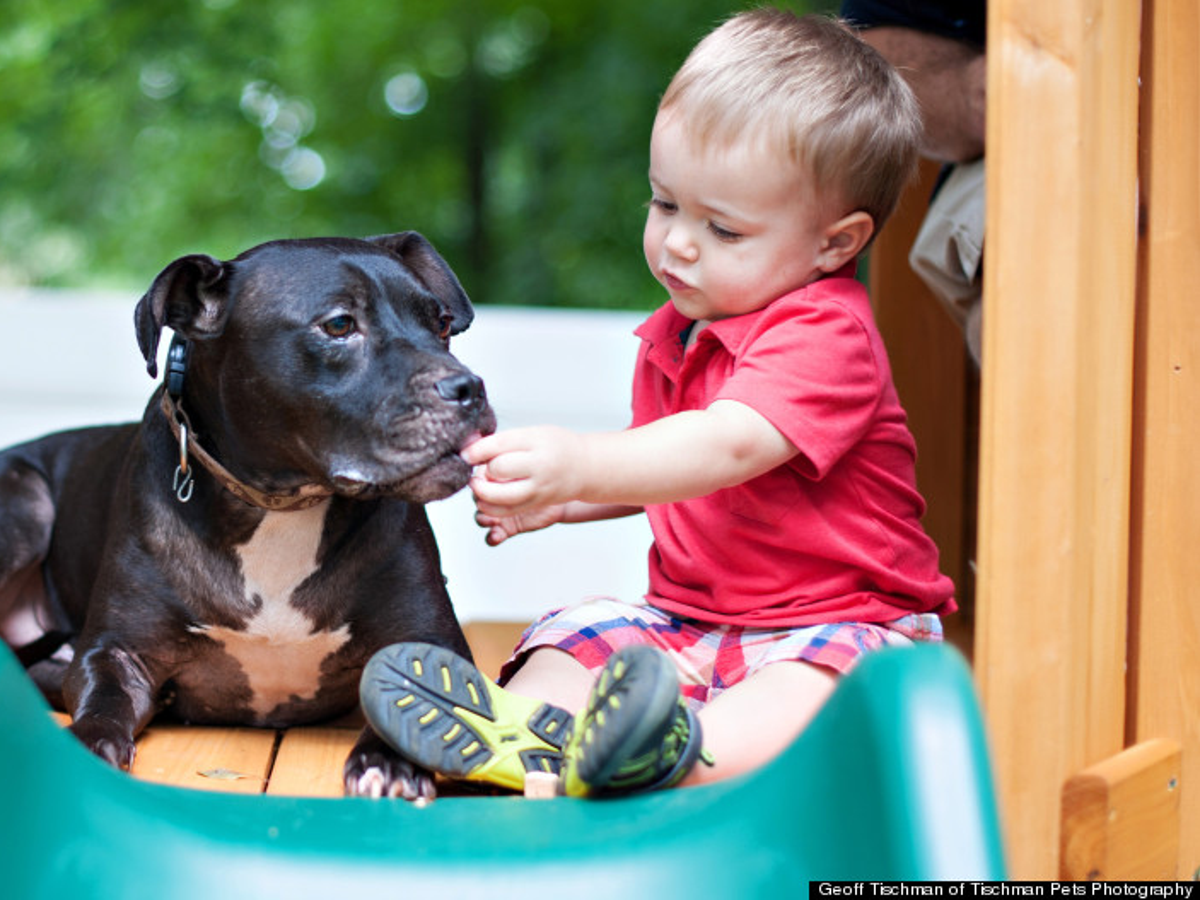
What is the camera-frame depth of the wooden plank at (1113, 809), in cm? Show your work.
Opposite edges: (1150, 739), (1150, 880)
Physical span parallel to the image plane ≈ 21.9 cm
Span in pixels = 880 - 739 = 141 px
Focal length ≈ 1470 px
Distance = focal length × physical span / span in pixels = 1470 × 21.9 / 141 = 228.3 cm
